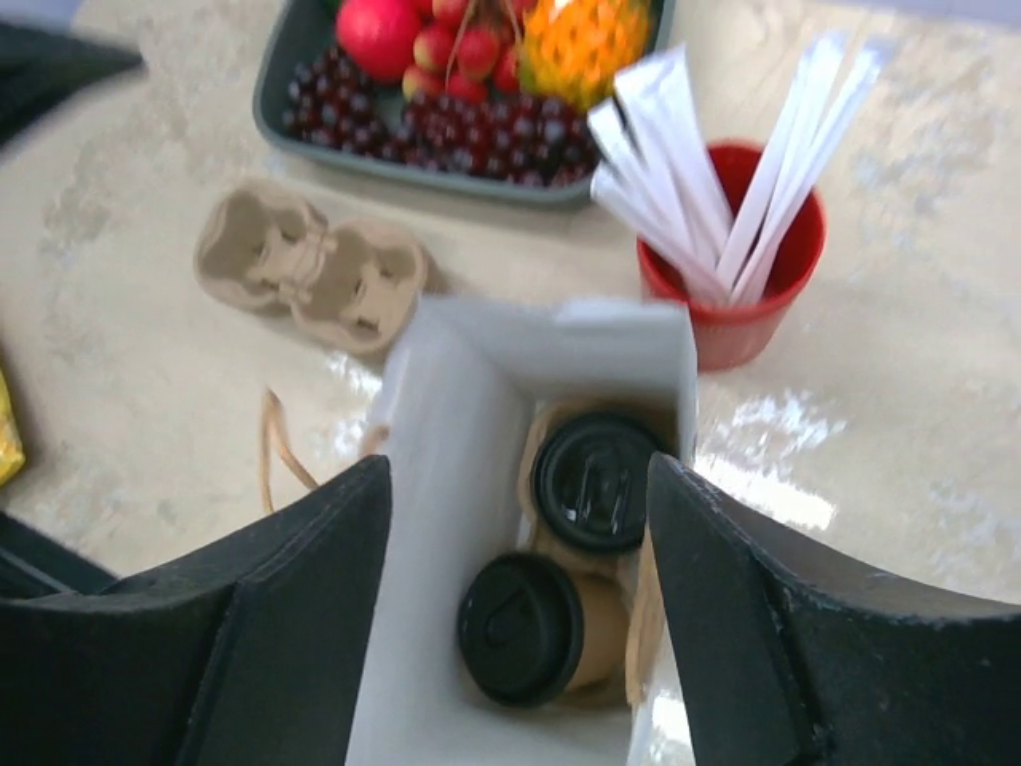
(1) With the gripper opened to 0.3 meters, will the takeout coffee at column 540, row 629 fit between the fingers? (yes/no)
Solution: Yes
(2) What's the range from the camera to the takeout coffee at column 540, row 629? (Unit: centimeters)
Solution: About 35.6 centimeters.
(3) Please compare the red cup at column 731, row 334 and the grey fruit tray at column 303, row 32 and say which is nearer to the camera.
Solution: The red cup is nearer.
